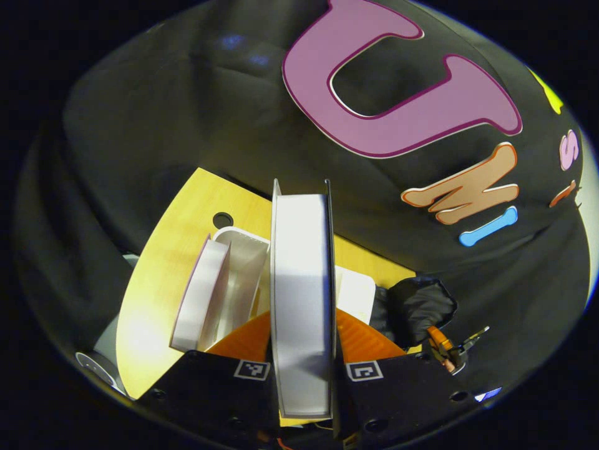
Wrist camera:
Report the depth value at the surface at x=253, y=331. I need it in inches.
Answer: About 4.0 inches.
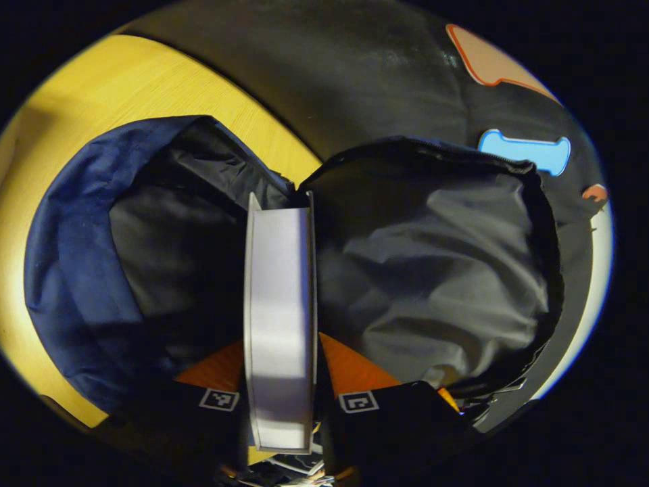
Report the depth value at the surface at x=360, y=93. I need it in inches.
Answer: About 9.2 inches.
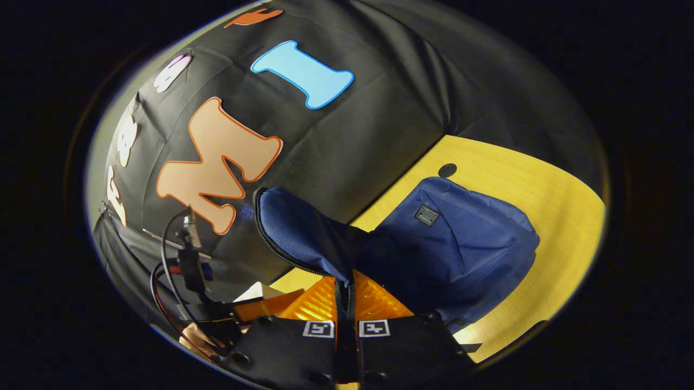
Report the depth value at the surface at x=239, y=207. I need it in inches.
Answer: About 16.5 inches.
